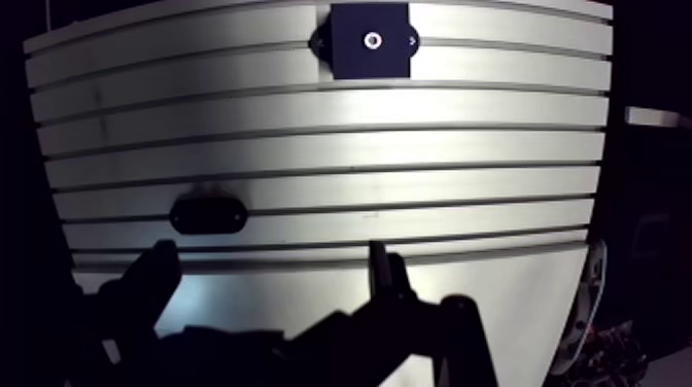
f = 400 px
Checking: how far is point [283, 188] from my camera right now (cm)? 47.6
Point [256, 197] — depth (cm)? 47.9
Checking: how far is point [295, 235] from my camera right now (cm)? 50.1
